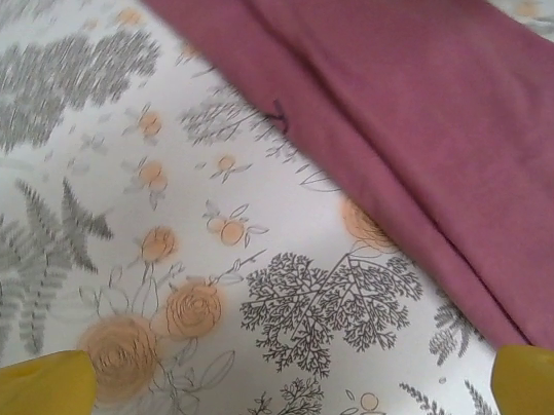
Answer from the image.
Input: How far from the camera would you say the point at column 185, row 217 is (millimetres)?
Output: 213 millimeters
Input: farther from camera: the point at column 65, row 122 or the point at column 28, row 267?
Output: the point at column 65, row 122
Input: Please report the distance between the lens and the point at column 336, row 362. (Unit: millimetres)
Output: 177 millimeters
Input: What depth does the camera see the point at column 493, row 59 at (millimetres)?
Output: 243 millimeters
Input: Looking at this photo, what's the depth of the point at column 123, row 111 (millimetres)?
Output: 247 millimeters
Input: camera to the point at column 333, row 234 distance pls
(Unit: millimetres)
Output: 203 millimeters
